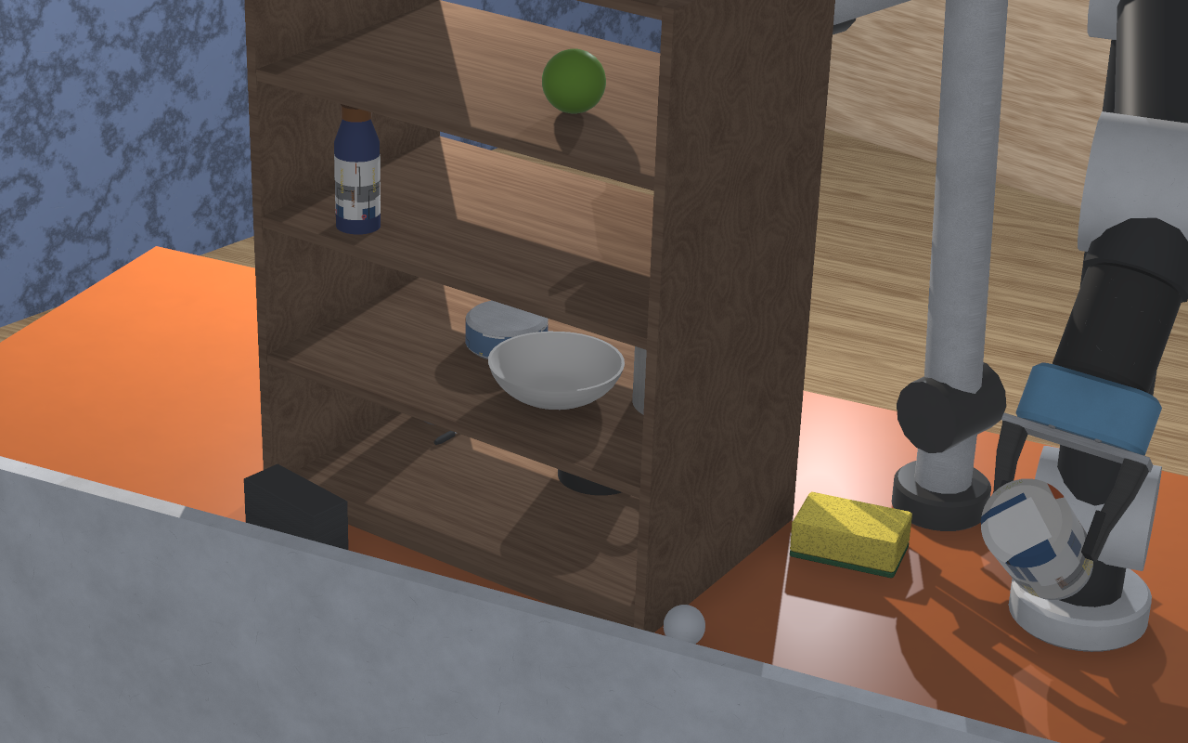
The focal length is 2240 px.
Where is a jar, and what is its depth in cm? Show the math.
Position in the image: (1037, 539)
Opposite edges: (1001, 563), (1075, 516)
Apparent size = sqrt((1075 - 1001)**2 + (563 - 516)**2) = 88 px
Real size ~ 5.9 cm
Depth = focal length * real size / apparent size = 2240 * 5.9 / 88 = 150.2 cm
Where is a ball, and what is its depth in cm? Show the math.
Position in the image: (574, 81)
Opposite edges: (574, 48), (574, 113)
Apparent size = 113 - 48 = 65 px
Real size ~ 5.9 cm
Depth = focal length * real size / apparent size = 2240 * 5.9 / 65 = 203.3 cm
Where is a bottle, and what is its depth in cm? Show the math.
Position in the image: (356, 173)
Opposite edges: (357, 109), (357, 233)
Apparent size = 233 - 109 = 124 px
Real size ~ 12.4 cm
Depth = focal length * real size / apparent size = 2240 * 12.4 / 124 = 224.0 cm
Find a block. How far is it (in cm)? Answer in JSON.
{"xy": [295, 506], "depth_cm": 222.2}
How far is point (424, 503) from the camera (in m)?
2.327
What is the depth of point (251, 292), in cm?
280.9
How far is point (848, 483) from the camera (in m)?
2.417
